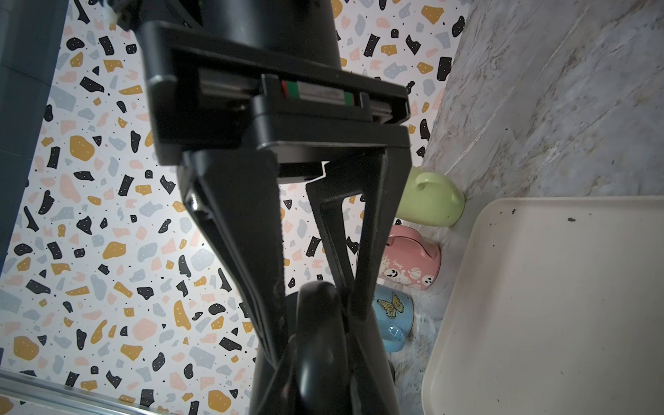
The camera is 214 mm above the work surface.
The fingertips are 194 mm off the work surface.
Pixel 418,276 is 30 mm above the work surface.
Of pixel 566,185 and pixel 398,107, pixel 398,107 is higher.
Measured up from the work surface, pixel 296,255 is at 232 mm.
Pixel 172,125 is 262 mm above the work surface.
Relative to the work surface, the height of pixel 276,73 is 237 mm.
